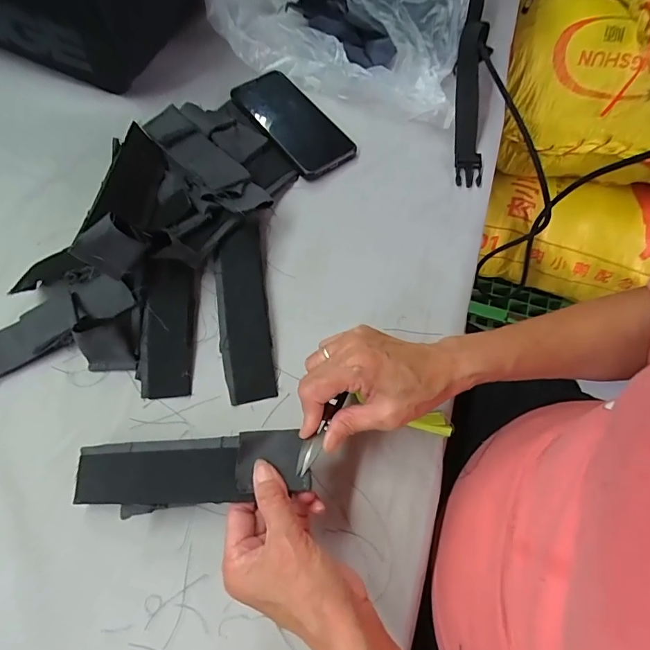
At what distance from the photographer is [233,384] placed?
0.379 metres

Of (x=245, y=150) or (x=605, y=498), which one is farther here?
(x=245, y=150)

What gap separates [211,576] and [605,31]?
3.096 feet

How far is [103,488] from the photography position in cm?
32.5

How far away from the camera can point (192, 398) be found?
38.1 cm

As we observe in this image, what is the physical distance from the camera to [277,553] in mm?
252

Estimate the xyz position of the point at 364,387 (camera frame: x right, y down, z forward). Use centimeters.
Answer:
(2.8, 4.3, 28.6)

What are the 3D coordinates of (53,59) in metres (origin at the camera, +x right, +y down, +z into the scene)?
(-0.322, -0.314, 0.484)

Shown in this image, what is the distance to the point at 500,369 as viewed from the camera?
1.029 feet

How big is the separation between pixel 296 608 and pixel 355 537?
11.0 cm

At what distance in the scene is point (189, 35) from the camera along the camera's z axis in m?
0.504

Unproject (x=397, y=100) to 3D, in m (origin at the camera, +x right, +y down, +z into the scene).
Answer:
(0.086, -0.268, 0.488)

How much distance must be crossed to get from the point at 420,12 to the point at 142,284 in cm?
45.8

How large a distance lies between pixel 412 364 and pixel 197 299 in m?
0.224

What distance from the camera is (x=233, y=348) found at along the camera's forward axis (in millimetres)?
386

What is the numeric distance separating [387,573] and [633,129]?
841mm

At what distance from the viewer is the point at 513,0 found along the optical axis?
0.587 m

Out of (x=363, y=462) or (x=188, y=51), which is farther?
(x=188, y=51)

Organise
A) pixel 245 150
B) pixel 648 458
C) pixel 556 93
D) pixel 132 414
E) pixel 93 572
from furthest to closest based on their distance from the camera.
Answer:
pixel 556 93 → pixel 245 150 → pixel 132 414 → pixel 93 572 → pixel 648 458

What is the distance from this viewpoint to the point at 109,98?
1.624 ft

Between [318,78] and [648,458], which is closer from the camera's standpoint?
[648,458]

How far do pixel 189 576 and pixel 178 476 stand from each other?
0.088m

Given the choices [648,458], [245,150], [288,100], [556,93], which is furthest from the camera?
[556,93]
